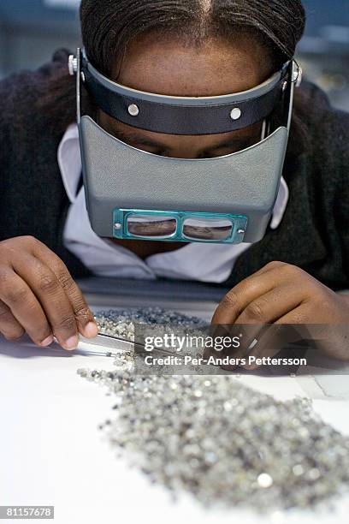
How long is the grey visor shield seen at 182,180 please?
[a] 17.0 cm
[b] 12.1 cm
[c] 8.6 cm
a
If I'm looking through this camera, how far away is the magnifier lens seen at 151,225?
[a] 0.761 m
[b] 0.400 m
a
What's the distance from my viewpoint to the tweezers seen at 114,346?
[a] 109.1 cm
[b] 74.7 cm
b
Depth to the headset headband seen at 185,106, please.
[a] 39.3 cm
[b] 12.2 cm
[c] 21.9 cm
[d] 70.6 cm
d
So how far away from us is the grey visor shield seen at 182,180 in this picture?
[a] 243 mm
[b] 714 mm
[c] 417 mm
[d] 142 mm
b
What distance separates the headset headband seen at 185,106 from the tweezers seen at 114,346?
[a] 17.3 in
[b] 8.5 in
b
